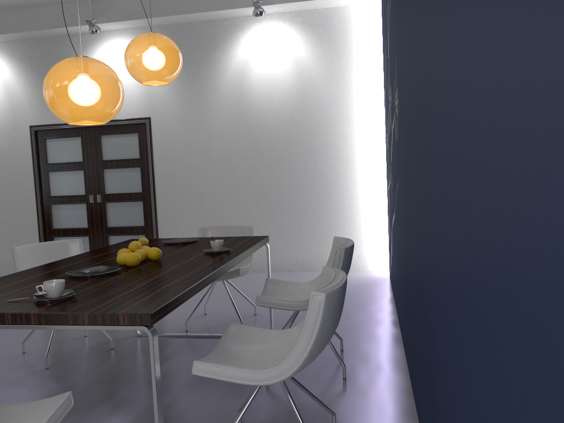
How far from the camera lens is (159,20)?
6.01 m

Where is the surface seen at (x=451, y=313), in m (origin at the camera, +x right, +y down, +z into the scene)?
(0.44, 0.27, 1.28)

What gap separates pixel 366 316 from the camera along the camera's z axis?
164 inches

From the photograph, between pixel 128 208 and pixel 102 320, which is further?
pixel 128 208

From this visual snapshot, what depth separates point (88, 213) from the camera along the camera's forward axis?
21.8ft

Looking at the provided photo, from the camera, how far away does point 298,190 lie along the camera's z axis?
20.0ft

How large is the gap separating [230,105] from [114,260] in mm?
3674

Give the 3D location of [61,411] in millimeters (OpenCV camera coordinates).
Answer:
(-738, 670, 1639)

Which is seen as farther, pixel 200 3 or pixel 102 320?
pixel 200 3

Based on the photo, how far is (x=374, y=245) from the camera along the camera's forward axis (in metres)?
5.98

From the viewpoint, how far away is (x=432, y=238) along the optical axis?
5.38ft

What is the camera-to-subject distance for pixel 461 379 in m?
1.17

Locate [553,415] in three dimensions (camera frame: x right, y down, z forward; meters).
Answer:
(0.32, 0.24, 0.57)

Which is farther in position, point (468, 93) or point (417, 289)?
point (417, 289)

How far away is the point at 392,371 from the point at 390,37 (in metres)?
2.44

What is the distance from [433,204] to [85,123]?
5.70ft

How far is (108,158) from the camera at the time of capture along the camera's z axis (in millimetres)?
6530

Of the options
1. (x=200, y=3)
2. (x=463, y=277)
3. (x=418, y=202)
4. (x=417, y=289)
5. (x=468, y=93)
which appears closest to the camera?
(x=468, y=93)

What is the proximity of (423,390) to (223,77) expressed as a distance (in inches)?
193

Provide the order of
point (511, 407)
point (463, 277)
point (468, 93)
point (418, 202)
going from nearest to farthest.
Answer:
point (511, 407) < point (468, 93) < point (463, 277) < point (418, 202)

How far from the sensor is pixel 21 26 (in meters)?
6.22

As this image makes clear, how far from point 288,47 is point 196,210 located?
2.34 metres

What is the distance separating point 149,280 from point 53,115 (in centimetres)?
522
